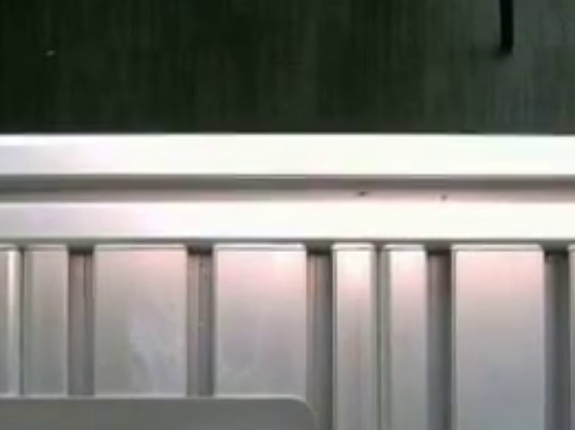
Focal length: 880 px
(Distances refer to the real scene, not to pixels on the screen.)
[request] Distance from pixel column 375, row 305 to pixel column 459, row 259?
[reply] 32 mm
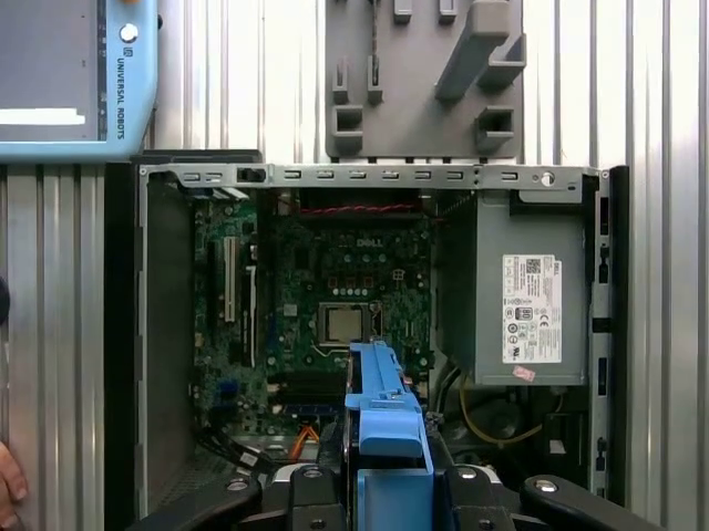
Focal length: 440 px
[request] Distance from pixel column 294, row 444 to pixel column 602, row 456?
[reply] 268 mm
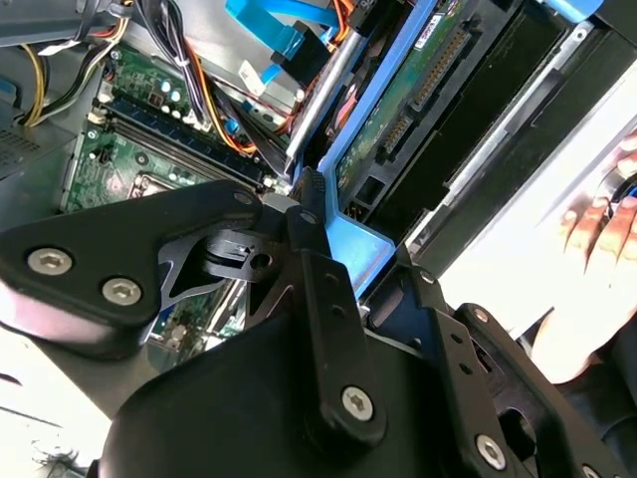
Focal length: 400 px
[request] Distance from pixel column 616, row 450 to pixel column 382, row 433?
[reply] 683 mm
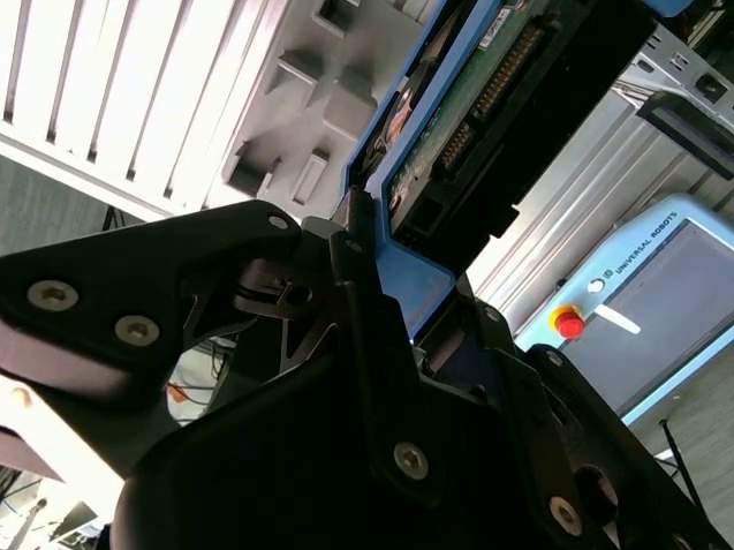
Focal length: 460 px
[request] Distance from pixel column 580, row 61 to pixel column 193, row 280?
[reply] 104 mm
